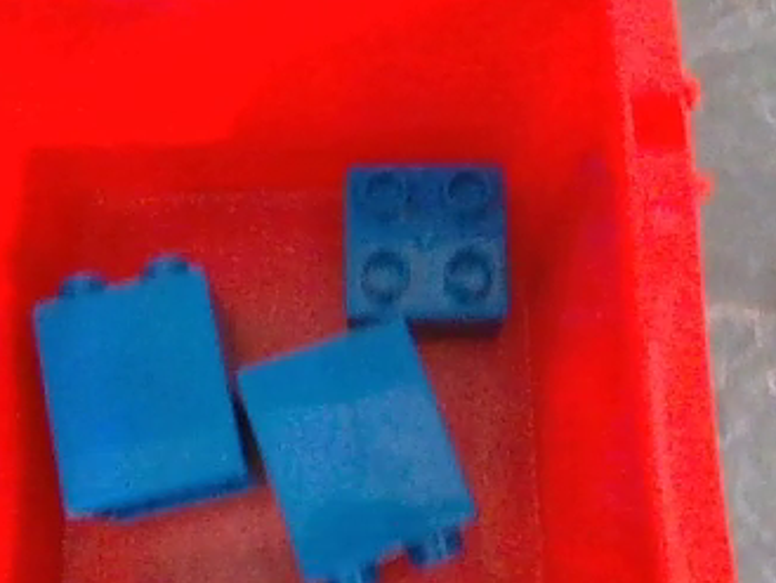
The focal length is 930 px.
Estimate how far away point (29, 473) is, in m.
0.175
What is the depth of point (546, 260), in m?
0.175
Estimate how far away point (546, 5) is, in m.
0.135
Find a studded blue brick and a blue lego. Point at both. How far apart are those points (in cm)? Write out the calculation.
Studded blue brick: at (364, 468), depth ~ 15.8 cm
Blue lego: at (133, 362), depth ~ 16.4 cm
Difference in the image plane ~ 4.5 cm
Depth difference = 16.4 - 15.8 = 0.6 cm
Straight-line distance = sqrt(difference in the image plane**2 + depth difference**2) = sqrt(4.5**2 + 0.6**2) = 4.5 cm
